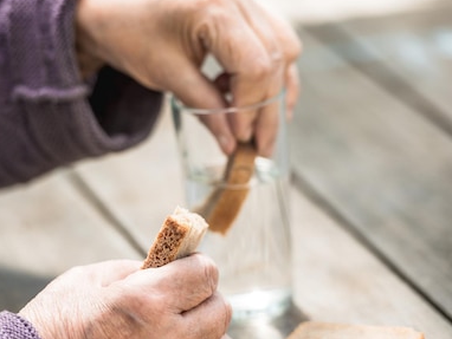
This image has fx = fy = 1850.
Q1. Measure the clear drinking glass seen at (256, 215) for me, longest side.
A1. Around 130 millimeters, longest side.

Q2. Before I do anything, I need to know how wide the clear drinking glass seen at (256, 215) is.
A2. Roughly 60 millimeters.

